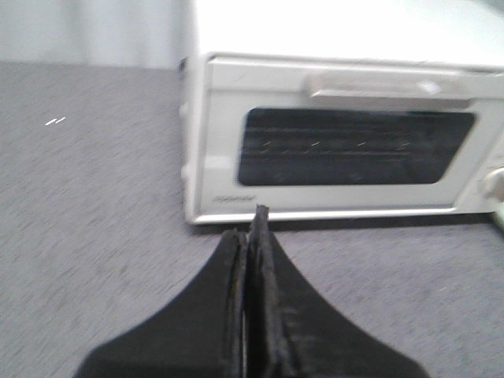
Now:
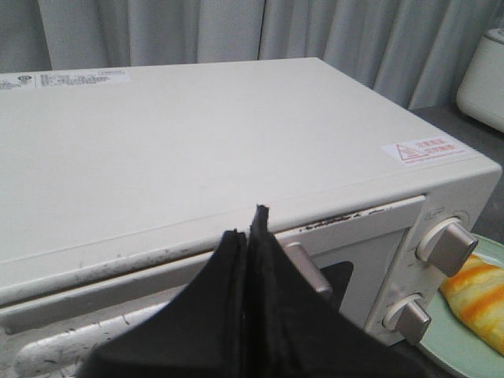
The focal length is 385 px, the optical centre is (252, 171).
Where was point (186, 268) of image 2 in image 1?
[395, 73]
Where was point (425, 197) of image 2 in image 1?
out of view
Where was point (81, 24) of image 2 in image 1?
out of view
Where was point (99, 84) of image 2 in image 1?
out of view
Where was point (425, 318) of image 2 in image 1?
out of view
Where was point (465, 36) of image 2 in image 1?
out of view
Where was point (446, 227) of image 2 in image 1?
out of view
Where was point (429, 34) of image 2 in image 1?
out of view
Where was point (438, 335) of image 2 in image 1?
out of view
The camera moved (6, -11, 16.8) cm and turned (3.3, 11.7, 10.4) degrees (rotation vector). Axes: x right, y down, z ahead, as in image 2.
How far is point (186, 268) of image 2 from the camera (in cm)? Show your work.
In image 1: (395, 73)
Lens distortion: small
Corrected for the turn = (395, 73) rotated by (-3.3, -11.7, -10.4) degrees = (293, 85)
Parallax in y = 85 - 268 = -183 px
Pixels from centre = 85 - 171 = -86 px
Depth = (focal length * move down - pixels from centre * move ahead) / parallax = (385 * (-11) - (-86) * 16.8) / (-183) = (-4235 - (-1444.8)) / (-183) = -2790.2 / (-183) = 15.2 cm
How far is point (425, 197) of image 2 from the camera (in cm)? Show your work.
In image 1: out of view, so can't triangulate
Depth by eye ≈ 21.3 cm
